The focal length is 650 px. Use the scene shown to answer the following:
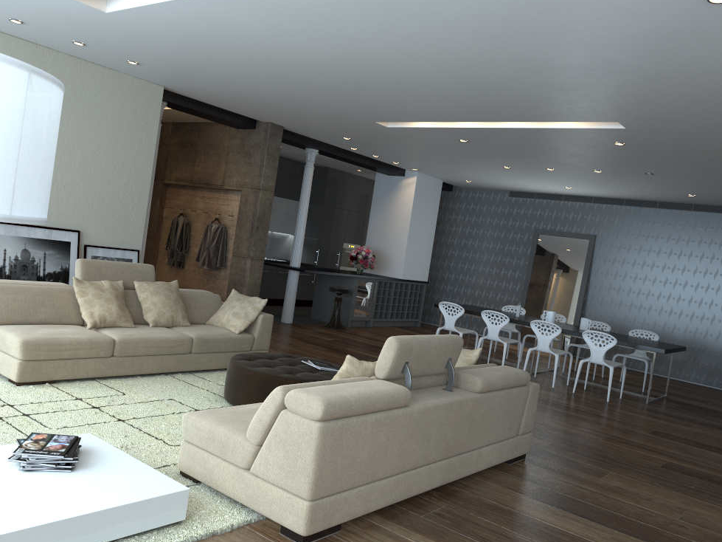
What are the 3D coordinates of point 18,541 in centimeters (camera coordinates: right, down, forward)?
(-129, 101, 247)

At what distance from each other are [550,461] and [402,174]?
8.18m

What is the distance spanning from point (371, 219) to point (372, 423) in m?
9.84

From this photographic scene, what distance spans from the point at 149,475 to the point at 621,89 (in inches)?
177

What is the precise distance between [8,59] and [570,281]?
11.8 metres

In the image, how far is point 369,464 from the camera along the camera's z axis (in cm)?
338

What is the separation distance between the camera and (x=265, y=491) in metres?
3.21

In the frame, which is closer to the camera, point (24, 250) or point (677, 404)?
point (24, 250)

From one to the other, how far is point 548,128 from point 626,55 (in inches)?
102

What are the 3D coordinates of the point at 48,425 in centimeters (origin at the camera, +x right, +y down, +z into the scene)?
(-197, 97, 413)

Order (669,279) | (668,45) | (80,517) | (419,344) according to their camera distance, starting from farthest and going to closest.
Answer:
1. (669,279)
2. (668,45)
3. (419,344)
4. (80,517)

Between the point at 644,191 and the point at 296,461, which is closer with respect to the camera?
the point at 296,461

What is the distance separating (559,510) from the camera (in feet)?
13.2

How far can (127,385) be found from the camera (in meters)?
5.40

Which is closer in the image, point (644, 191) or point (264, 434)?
point (264, 434)

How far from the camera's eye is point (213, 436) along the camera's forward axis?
3.47 meters

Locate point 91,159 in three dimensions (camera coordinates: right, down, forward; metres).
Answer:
(-3.03, -1.26, 7.38)

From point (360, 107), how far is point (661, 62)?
3.63 meters

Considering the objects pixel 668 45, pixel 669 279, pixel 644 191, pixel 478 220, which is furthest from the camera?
pixel 478 220

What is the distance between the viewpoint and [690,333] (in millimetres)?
10983

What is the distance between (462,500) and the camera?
3.97 meters

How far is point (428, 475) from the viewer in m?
3.86

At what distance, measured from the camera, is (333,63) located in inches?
229
